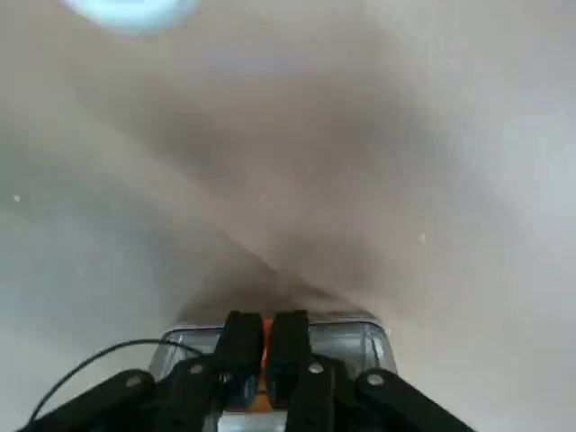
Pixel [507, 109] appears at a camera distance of 13 centimetres.
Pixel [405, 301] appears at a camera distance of 19 centimetres.
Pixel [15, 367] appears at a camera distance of 23 centimetres.
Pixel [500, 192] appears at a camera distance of 15 centimetres.
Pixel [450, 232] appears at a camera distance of 16 centimetres.
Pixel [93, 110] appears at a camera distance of 14 centimetres.
